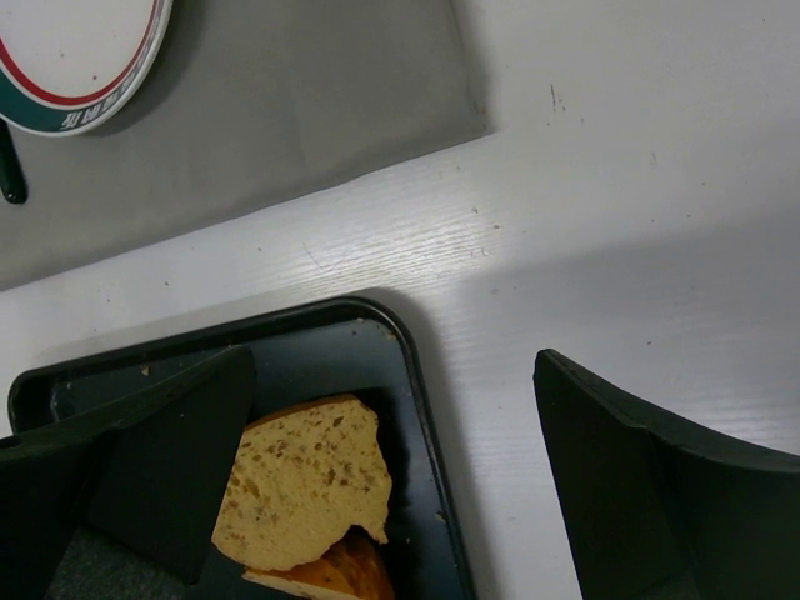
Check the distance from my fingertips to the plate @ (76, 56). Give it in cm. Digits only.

32.3

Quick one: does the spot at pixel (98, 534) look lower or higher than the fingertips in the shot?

lower

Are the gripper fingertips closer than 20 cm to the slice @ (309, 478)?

yes

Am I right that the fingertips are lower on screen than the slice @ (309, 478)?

no

